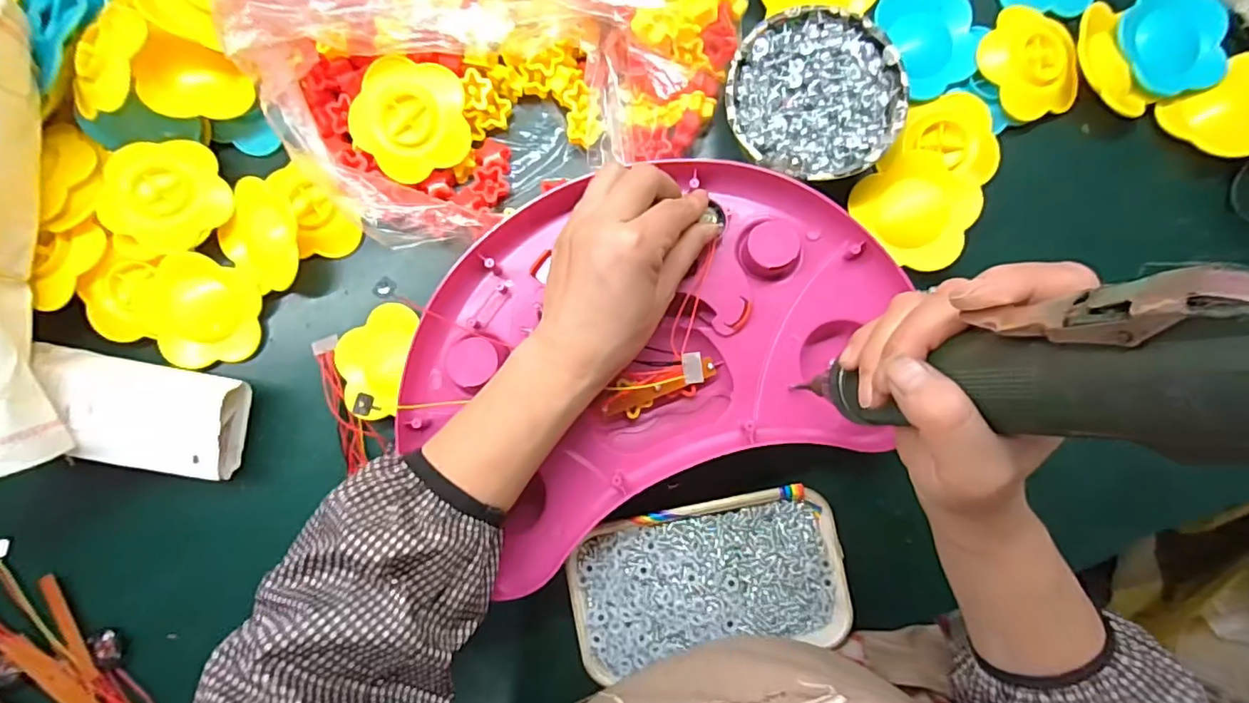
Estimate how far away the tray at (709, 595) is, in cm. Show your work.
Opposite edges: (572, 612), (843, 560)
Actual size: about 18.5 cm
Size in pixels = sqrt((843 - 572)^2 + (612 - 560)^2) = 276 px
Focal length: about 560 px
Depth = focal length * actual size / size in pixels = 560 * 18.5 / 276 = 37.5 cm
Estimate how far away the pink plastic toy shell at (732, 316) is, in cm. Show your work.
Opposite edges: (396, 449), (885, 251)
Actual size: about 34.1 cm
Size in pixels = sqrt((885 - 396)^2 + (449 - 251)^2) = 528 px
Depth = focal length * actual size / size in pixels = 560 * 34.1 / 528 = 36.2 cm
